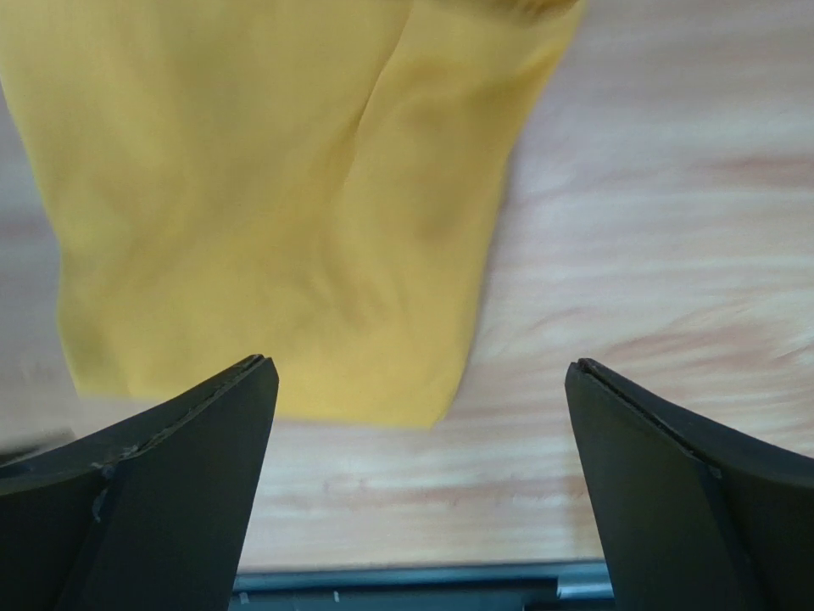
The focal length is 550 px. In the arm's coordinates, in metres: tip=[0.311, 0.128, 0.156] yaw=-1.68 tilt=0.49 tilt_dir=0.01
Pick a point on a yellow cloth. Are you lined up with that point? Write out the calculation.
Yellow cloth: at (270, 138)
Where the gripper would land: (438, 235)
Gap right in the image ~ -0.081 m
Gap up in the image ~ 0.046 m
Image right, in the arm's axes = (cos(yaw), sin(yaw)) = (cos(-1.68), sin(-1.68)) = (-0.109, -0.994)
Image up, in the arm's axes = (-sin(yaw), cos(yaw)) = (0.994, -0.109)
Move = gap right * image right + gap up * image up = -0.081 * (-0.109, -0.994) + 0.046 * (0.994, -0.109) = (0.055, 0.075) m
Target = tip + move = (0.311, 0.128) + (0.055, 0.075) = (0.366, 0.203) m
Distance to move = sqrt(0.055**2 + 0.075**2) = 0.093 m
Lined up (within 0.02 m)? 0.093 >= 0.02, so no
